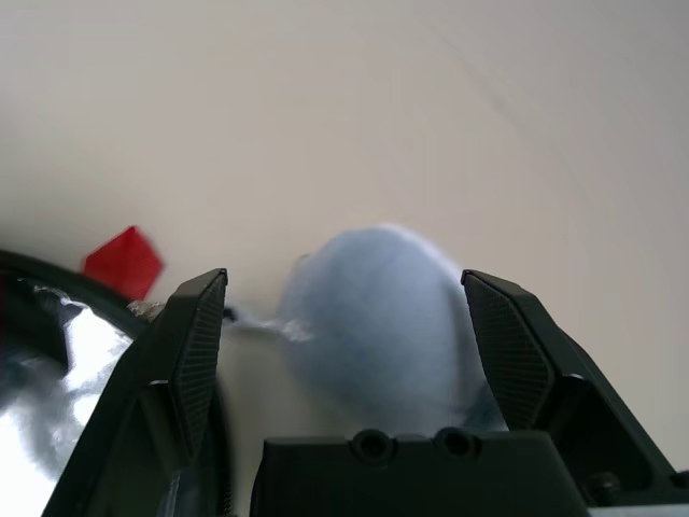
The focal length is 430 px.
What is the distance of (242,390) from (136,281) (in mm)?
65

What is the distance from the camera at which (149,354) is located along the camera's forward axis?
0.085 m

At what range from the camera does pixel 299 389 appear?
0.189m

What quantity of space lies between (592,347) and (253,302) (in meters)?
0.203

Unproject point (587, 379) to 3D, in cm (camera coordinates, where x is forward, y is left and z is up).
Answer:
(8.1, -4.8, -2.3)

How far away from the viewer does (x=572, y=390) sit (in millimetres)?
83

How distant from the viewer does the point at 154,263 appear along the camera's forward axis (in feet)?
0.598

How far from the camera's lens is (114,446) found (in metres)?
0.067

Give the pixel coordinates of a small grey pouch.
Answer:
(377, 318)

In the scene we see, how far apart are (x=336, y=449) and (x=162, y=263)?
0.473 feet

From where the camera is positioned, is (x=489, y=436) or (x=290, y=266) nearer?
(x=489, y=436)

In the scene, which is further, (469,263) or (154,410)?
(469,263)

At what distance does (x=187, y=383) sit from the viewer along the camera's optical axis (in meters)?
0.088

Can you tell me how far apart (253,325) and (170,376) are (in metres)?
0.109

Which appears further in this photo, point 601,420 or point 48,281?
point 48,281

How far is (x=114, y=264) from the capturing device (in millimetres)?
177

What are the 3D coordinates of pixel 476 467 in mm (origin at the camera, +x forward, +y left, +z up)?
(61, -20, -31)

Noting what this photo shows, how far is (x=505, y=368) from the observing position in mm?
105
